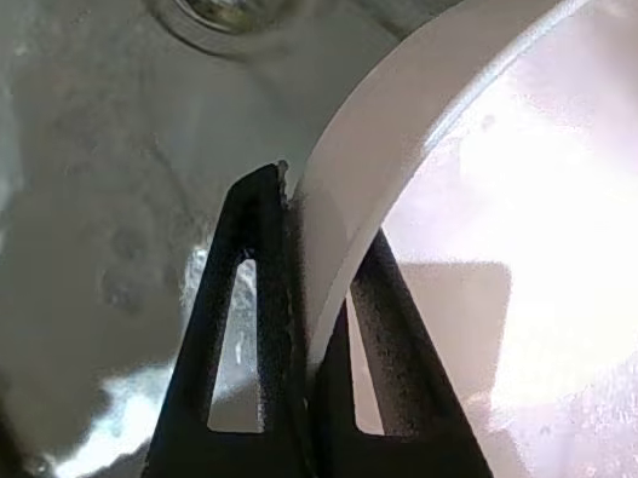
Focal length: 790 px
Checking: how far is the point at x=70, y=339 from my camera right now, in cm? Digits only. 41.7
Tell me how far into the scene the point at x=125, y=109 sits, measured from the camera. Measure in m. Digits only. 0.443
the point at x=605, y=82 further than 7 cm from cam Yes.
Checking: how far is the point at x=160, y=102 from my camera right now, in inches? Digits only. 17.6
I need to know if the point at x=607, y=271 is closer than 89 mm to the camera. No.
